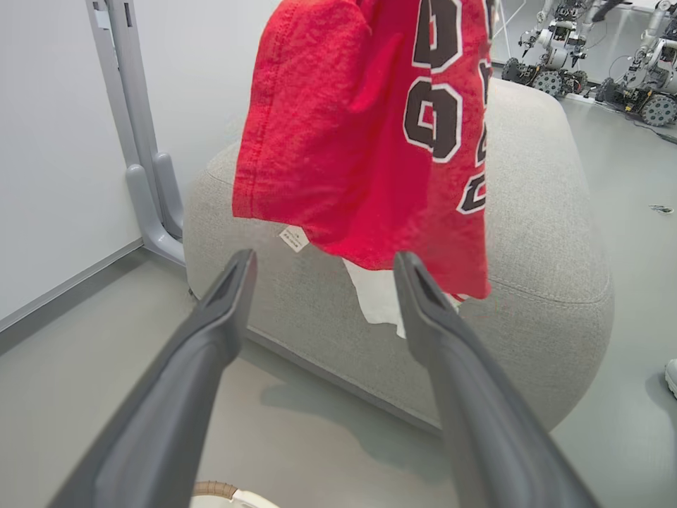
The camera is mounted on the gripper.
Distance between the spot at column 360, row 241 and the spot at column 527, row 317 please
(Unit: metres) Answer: 0.198
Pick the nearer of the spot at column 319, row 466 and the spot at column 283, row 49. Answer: spot at column 283, row 49
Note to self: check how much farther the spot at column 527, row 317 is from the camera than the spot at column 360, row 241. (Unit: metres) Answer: 0.080
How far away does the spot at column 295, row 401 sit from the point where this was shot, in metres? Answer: 0.557
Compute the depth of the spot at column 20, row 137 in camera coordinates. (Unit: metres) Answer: 0.440
